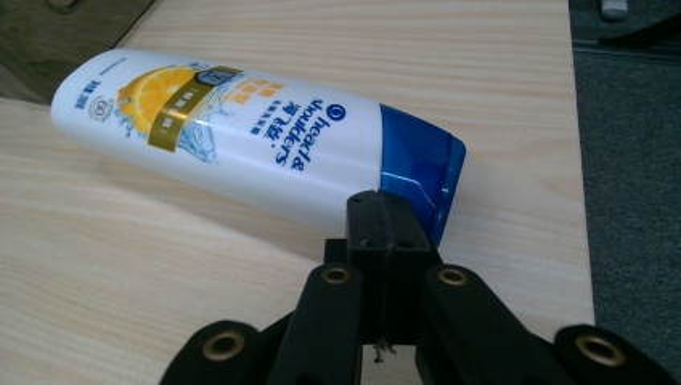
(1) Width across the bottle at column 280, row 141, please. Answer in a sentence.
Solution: It measures about 2.1 inches.
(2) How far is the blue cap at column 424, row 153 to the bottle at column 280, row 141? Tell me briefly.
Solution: Somewhere around 1.9 inches.
